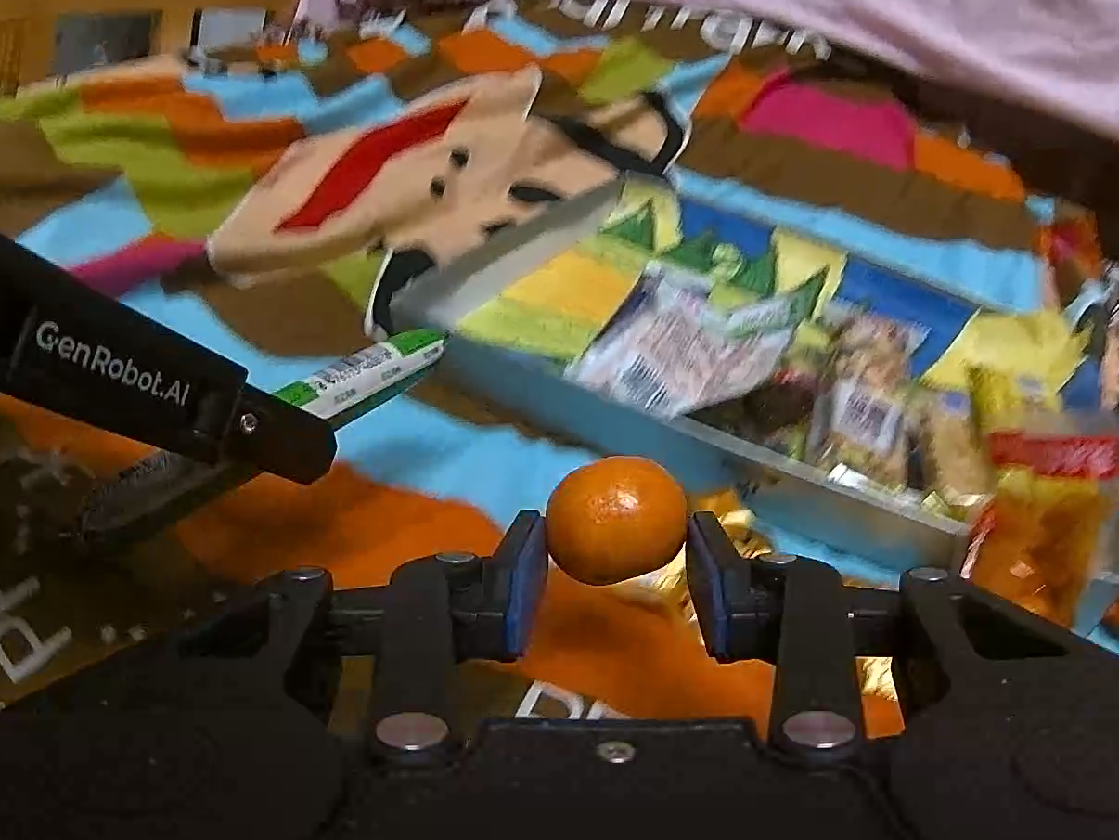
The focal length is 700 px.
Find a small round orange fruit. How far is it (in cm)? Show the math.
Pixel: (616, 517)
Opposite edges: (596, 461), (634, 575)
Size in pixels = sqrt((634 - 596)^2 + (575 - 461)^2) = 120 px
Physical size ≈ 2.5 cm
Distance = focal length * physical size / size in pixels = 700 * 2.5 / 120 = 14.6 cm
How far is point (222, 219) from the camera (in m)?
0.374
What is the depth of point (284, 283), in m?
0.335
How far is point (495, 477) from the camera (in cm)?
26.4
